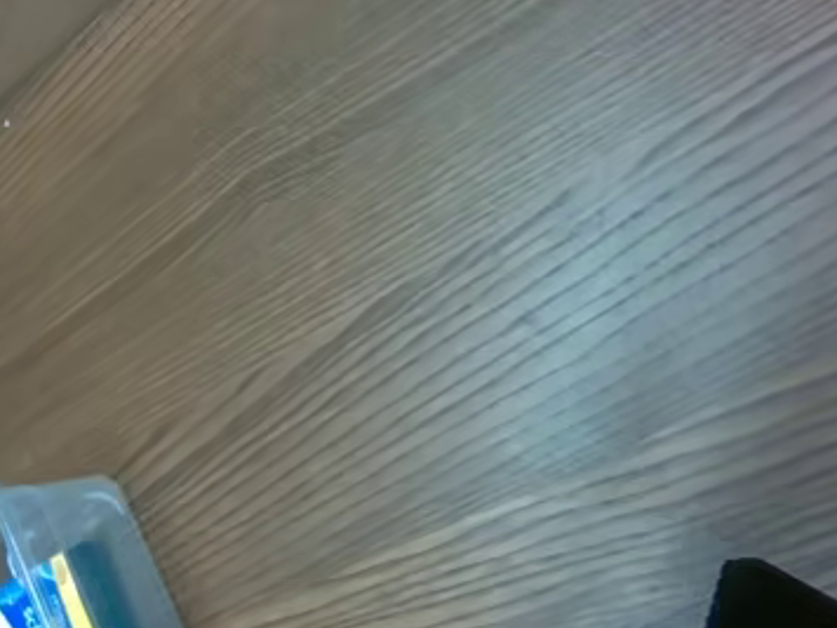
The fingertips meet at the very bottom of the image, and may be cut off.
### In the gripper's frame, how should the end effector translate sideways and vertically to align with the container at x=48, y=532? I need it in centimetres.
Left 16.3 cm, down 21.2 cm

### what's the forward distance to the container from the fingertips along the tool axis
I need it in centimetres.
26.4 cm

